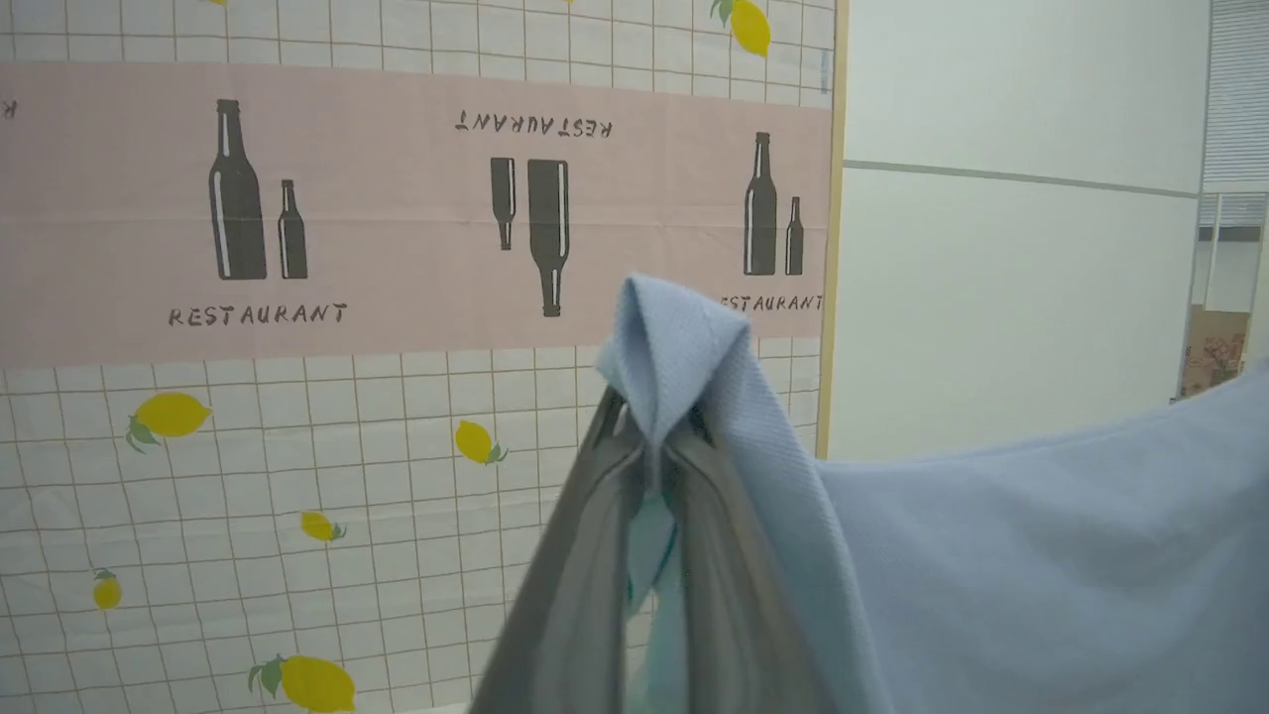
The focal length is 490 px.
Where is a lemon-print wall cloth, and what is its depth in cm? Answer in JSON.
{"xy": [275, 512], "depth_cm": 53.4}
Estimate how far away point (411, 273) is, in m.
0.534
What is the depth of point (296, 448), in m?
0.531
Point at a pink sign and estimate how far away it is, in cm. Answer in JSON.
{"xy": [262, 211], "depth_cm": 49.0}
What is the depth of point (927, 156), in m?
0.879
